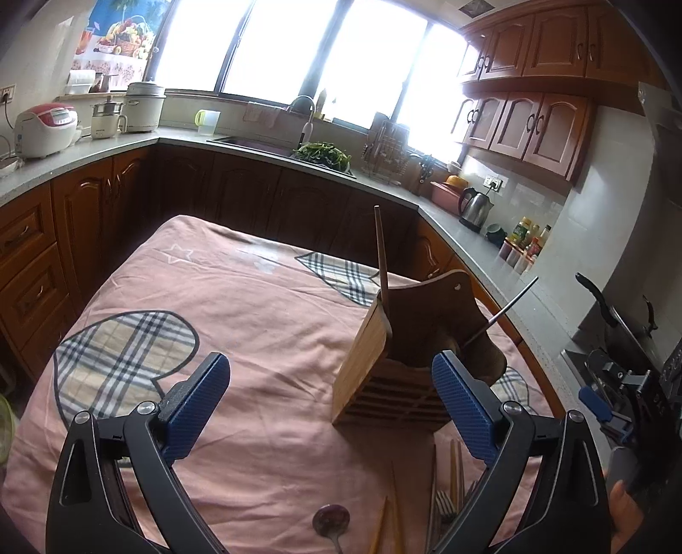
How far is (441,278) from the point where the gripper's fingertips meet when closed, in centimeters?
15.0

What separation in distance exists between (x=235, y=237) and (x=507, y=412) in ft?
1.697

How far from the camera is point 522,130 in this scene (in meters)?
0.848

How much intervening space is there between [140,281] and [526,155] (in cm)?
138.6

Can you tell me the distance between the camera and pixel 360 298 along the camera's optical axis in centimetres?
47.1

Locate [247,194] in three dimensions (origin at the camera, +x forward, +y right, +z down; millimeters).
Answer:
(1212, -398, -420)

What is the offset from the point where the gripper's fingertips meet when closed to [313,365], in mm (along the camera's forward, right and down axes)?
(180, -18, 70)

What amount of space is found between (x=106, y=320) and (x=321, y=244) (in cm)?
119.3

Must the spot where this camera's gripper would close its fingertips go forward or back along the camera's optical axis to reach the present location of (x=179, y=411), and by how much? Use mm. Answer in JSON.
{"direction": "back", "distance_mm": 63}

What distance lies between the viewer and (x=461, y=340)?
258 millimetres

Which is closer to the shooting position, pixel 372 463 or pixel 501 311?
pixel 372 463

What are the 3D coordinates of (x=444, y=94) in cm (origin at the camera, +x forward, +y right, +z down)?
(150.9, 89.7, -142.2)

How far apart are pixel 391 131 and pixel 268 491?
5.562ft

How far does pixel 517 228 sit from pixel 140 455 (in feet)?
4.987

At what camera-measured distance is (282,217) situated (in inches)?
50.90

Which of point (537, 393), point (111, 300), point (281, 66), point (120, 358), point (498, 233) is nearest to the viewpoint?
point (120, 358)

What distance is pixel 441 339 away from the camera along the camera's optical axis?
8.91 inches

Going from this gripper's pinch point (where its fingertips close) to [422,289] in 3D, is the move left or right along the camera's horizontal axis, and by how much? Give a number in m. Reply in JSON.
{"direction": "right", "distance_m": 0.088}

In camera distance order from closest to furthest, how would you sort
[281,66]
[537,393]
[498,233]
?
[537,393]
[498,233]
[281,66]

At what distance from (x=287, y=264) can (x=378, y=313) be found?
0.294 m

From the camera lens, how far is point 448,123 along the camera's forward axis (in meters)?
1.538

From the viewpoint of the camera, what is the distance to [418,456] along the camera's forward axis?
0.239 m

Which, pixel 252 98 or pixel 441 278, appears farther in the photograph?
pixel 252 98

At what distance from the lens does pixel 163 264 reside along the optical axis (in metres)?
0.360

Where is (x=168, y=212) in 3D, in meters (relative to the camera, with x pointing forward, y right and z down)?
(1.225, -0.878, -0.370)

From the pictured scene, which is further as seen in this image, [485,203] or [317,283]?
[485,203]

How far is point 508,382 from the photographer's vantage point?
14.98 inches
